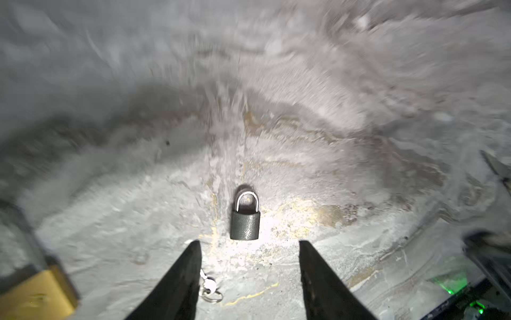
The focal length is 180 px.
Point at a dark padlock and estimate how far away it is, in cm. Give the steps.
Pixel: (245, 218)
Edges: (232, 213), (260, 215)
Apparent span = √((260 − 232)² + (215 − 213)²) = 28 px
True span ≈ 3.2 cm
Depth = focal length × true span ÷ apparent span = 180 × 3.2 ÷ 28 = 20.6 cm
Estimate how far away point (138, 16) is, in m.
0.18
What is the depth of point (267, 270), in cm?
21.3
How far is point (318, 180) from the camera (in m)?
0.23
